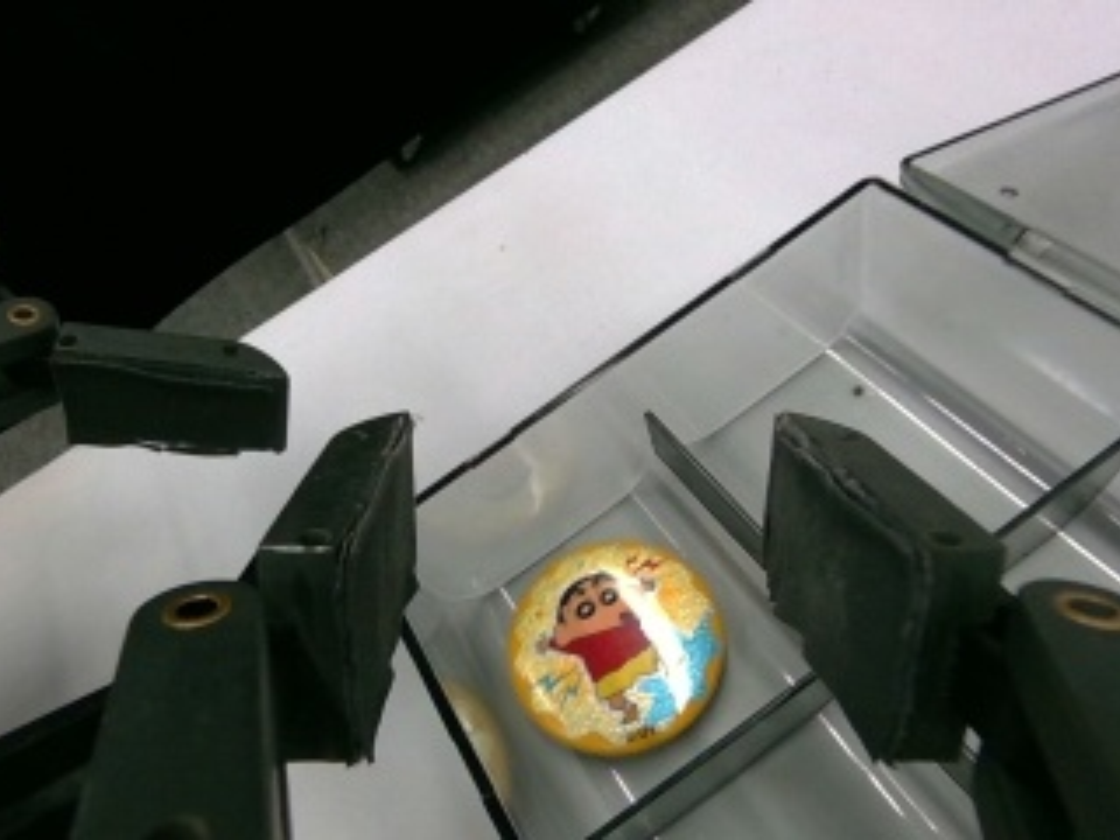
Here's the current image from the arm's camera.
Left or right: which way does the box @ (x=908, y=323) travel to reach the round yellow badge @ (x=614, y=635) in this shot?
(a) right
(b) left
b
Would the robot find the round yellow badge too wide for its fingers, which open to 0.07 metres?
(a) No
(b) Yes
a
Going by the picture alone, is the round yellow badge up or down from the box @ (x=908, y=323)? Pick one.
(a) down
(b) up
a
